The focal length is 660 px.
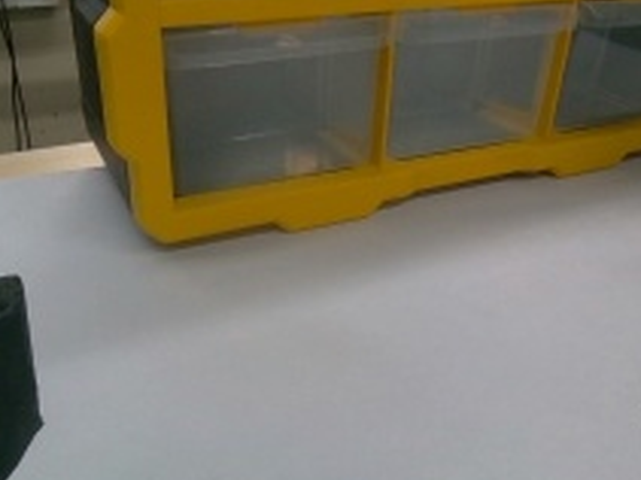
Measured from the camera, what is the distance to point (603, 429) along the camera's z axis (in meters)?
0.231

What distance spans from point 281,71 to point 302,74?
0.012 meters

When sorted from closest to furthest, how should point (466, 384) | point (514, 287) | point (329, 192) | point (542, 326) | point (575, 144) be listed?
point (466, 384)
point (542, 326)
point (514, 287)
point (329, 192)
point (575, 144)

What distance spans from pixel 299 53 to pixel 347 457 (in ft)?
0.612

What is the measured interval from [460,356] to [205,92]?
16.6 cm

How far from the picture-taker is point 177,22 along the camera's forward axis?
28.1 cm

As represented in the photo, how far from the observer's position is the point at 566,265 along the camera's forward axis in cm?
33.1

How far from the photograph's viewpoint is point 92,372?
242mm

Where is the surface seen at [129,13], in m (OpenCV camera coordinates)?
(-0.079, -0.093, 0.266)

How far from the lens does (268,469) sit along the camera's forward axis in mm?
206

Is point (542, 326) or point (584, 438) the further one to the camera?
point (542, 326)

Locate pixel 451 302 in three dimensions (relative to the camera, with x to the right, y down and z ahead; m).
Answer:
(0.057, 0.028, 0.297)

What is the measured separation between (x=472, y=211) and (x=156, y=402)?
22.0 cm

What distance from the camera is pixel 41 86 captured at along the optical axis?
1.614 metres

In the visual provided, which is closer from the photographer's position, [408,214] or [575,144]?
[408,214]

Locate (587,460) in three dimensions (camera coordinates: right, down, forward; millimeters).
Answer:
(87, 72, 218)

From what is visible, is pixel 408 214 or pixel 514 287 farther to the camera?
pixel 408 214

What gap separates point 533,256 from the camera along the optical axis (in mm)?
338

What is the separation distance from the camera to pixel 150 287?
0.294 m

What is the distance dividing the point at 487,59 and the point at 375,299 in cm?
16.8

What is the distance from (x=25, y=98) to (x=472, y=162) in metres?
1.505

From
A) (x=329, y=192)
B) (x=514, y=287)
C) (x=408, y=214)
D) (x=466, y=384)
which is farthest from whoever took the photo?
(x=408, y=214)

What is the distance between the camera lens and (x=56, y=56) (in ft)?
5.255
